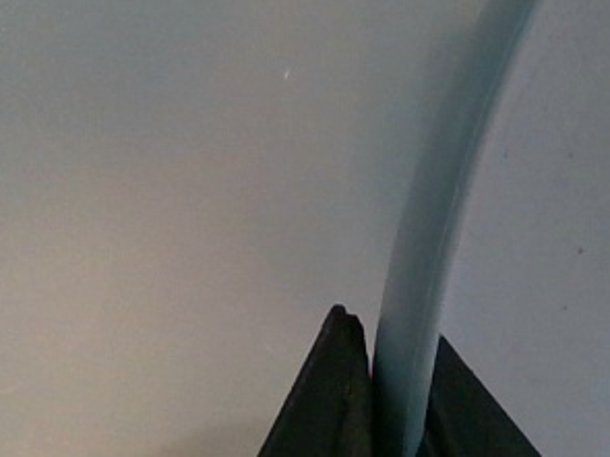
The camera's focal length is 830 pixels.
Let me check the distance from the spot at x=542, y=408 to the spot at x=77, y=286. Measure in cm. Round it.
It's about 25 centimetres.
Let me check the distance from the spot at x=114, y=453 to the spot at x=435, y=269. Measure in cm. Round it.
It's about 29 centimetres.
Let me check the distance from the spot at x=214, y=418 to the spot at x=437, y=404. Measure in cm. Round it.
It's about 31 centimetres.
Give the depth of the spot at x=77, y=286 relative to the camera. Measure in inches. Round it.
It's roughly 13 inches from the lens.
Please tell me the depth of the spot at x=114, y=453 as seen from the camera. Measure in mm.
Roughly 348 millimetres.
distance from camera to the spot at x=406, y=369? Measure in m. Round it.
Estimated at 0.08 metres.
